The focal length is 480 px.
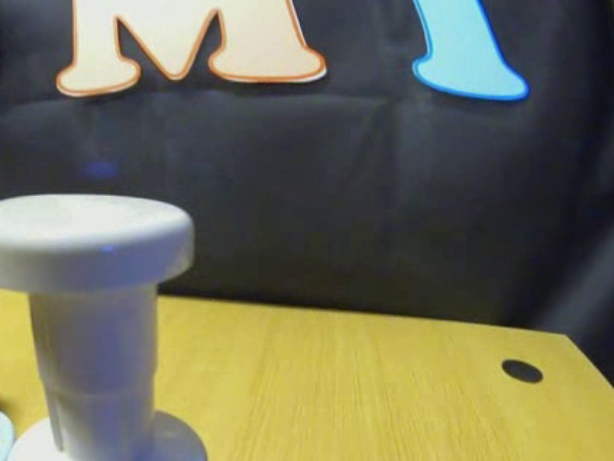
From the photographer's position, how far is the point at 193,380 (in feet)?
1.46

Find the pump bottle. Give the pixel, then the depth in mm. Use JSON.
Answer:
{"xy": [97, 453], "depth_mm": 68}

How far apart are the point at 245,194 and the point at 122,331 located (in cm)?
59.6

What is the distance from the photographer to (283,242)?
2.194 ft

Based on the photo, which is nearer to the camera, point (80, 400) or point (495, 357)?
point (80, 400)

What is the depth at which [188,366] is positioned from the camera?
474mm

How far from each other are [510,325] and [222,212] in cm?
49.1

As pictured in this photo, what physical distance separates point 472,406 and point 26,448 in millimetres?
466

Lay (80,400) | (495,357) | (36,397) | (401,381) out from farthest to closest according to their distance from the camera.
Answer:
1. (495,357)
2. (401,381)
3. (36,397)
4. (80,400)

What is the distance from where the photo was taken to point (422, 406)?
0.44 m

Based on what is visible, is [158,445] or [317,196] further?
[317,196]

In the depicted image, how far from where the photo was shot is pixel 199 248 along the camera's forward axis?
0.67 m

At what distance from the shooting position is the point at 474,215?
667 mm

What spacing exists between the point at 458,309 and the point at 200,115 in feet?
1.60

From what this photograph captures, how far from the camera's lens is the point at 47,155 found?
2.048 ft

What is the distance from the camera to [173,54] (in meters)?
0.62

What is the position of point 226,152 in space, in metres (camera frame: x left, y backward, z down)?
(0.104, -0.644, -0.124)

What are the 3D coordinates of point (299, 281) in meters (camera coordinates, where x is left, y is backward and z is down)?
(0.012, -0.680, 0.084)
